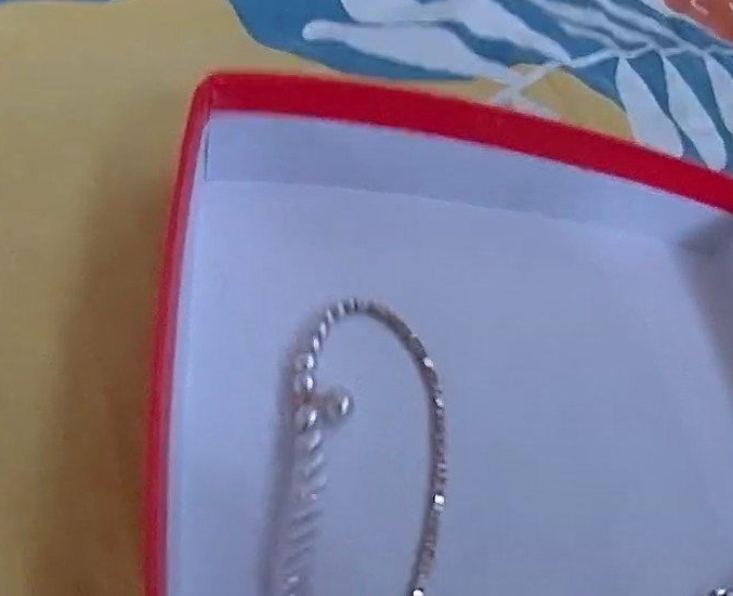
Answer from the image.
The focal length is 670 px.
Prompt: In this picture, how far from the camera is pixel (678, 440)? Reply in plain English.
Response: About 18.5 cm from the camera.

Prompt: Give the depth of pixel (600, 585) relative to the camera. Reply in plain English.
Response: The depth is 14.9 cm.

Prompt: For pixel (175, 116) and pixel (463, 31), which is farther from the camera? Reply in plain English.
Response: The more distant is pixel (463, 31).

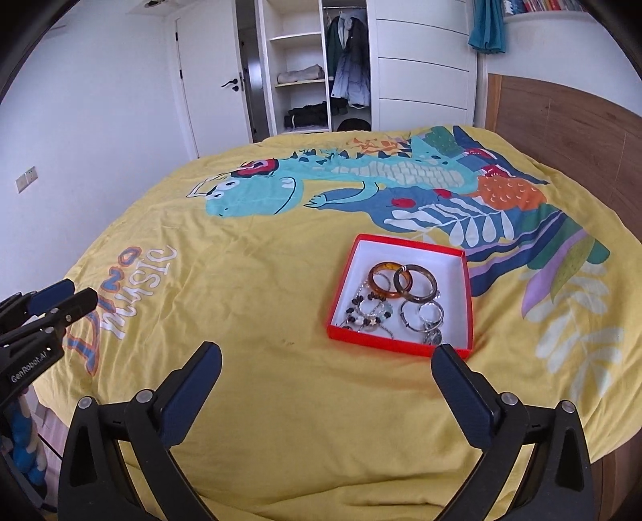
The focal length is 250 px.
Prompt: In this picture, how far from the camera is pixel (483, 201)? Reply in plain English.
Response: About 57.9 cm from the camera.

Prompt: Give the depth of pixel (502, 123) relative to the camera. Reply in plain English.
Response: The depth is 94.1 cm.

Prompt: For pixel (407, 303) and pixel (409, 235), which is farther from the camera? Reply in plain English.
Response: The more distant is pixel (409, 235).

